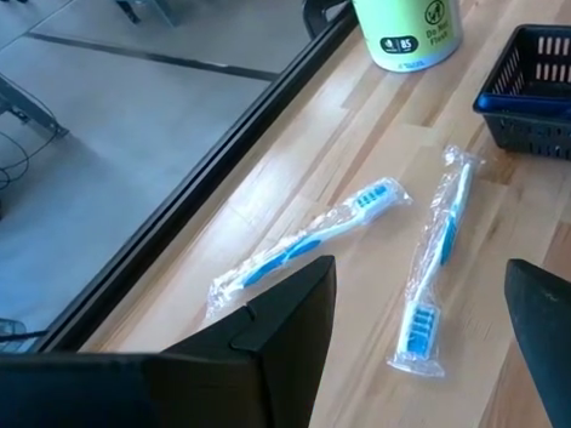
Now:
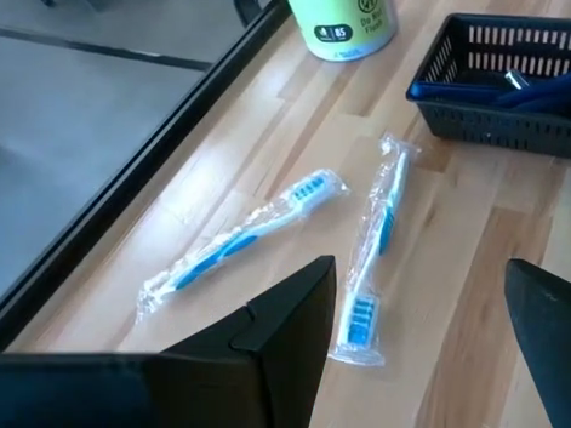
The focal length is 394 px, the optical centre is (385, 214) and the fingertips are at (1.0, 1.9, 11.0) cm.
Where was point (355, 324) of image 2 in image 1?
[415, 333]
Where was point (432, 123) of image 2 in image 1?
[497, 134]
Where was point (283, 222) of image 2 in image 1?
[345, 228]
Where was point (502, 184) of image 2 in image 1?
[570, 199]
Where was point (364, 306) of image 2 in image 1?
[424, 315]
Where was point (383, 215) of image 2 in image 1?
[445, 225]
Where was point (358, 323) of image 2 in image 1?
[418, 332]
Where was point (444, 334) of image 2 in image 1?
[507, 348]
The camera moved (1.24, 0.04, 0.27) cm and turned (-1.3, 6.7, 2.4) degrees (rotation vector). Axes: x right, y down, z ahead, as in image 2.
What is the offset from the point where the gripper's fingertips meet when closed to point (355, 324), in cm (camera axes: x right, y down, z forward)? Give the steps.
Same point in image 1: (415, 333)
Lens distortion: small
With the camera's turn undone = (415, 333) rotated by (1.3, -6.7, -2.4) degrees = (374, 323)
Disparity in x = 374 - 355 = 19 px
Pixels from centre = 374 - 385 = -11 px
Depth = (focal length * move right - pixels from centre * move ahead) / disparity = (394 * 1.24 - (-11) * 0.27) / 19 = (488.56 - (-2.97)) / 19 = 491.53 / 19 = 25.9 cm
Right of the camera = (x - centre x) * depth / focal length = (355 - 385) * 25.9 / 394 = -2.0 cm
Down from the camera = (y - centre y) * depth / focal length = (324 - 214) * 25.9 / 394 = 7.2 cm
From the fingertips = (right, down, depth) - fingertips = (-2.0, 7.2, 25.9) - (1.0, 1.9, 11.0) = (-3.0, 5.3, 14.9) cm
Between the fingers? no
